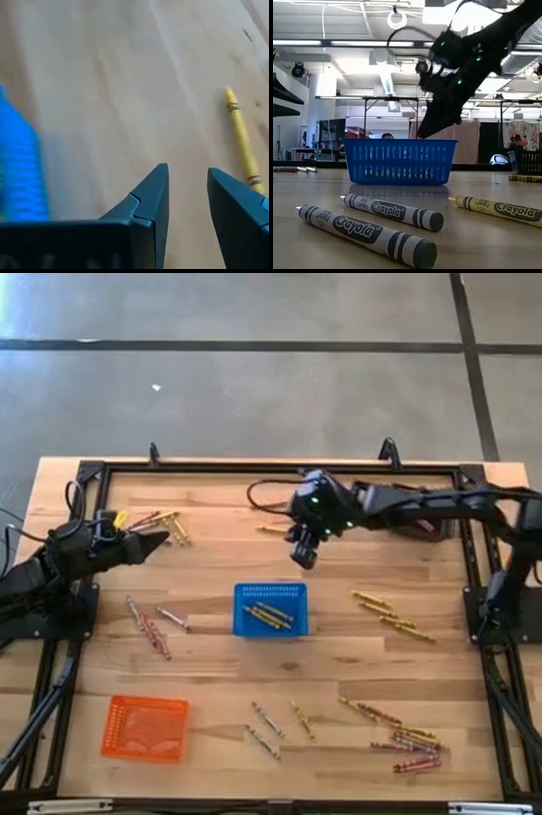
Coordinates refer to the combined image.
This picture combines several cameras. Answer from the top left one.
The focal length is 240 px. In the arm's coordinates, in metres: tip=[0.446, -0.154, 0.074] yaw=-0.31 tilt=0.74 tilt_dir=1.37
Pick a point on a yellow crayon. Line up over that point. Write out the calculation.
Yellow crayon: pixel (241, 138)
Going straight down, the gripper lands at: (195, 199)
Offset right in the picture ≈ 0.039 m
Offset up in the picture ≈ 0.046 m
Picture right, in the arm's axes = (cos(yaw), sin(yaw)) = (cos(-0.31), sin(-0.31)) = (0.952, -0.305)
Picture up, in the arm's axes = (-sin(yaw), cos(yaw)) = (0.305, 0.952)
Move = offset right * picture right + offset up * picture up = 0.039 * (0.952, -0.305) + 0.046 * (0.305, 0.952) = (0.051, 0.032) m
Goal = tip + move = (0.446, -0.154) + (0.051, 0.032) = (0.497, -0.122) m
Length of the move = sqrt(0.051^2 + 0.032^2) = 0.060 m
Lined up already (within 0.02 m)? 0.060 >= 0.02, so no
